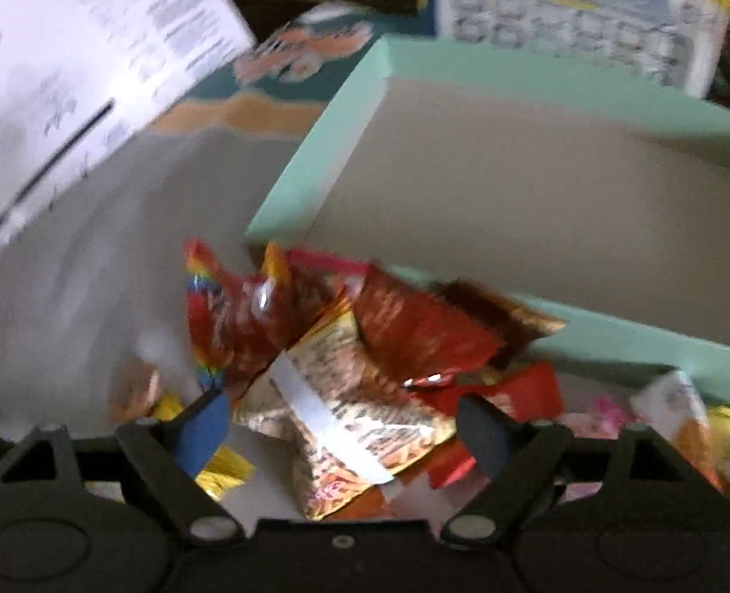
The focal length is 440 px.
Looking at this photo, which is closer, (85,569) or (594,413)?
(85,569)

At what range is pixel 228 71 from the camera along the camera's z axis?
1.476 ft

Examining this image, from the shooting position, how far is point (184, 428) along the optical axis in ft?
0.316

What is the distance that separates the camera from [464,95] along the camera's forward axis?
0.348m

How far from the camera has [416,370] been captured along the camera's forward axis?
0.175m

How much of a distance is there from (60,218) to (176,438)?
34.9cm

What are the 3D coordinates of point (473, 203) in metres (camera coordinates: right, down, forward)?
(0.072, -0.061, 0.281)

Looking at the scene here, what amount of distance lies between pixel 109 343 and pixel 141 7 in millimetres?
396

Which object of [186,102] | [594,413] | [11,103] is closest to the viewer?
[594,413]

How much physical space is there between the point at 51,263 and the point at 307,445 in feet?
0.941

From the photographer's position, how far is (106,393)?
0.228 metres

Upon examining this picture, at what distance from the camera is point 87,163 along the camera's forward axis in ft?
1.238

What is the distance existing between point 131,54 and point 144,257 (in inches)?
11.04

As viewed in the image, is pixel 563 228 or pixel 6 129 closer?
pixel 563 228

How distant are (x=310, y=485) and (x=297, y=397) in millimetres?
40

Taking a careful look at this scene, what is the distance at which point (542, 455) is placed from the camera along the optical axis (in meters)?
0.077

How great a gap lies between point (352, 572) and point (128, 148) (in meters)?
0.446

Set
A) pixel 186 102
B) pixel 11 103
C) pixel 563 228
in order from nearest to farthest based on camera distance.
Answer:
1. pixel 563 228
2. pixel 11 103
3. pixel 186 102

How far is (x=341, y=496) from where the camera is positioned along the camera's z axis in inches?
6.80

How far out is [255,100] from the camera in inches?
15.04

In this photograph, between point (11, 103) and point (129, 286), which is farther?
point (11, 103)

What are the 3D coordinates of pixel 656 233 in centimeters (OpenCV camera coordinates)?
(20.1, -4.2, 25.4)

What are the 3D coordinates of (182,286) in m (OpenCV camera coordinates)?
(-0.117, -0.006, 0.267)
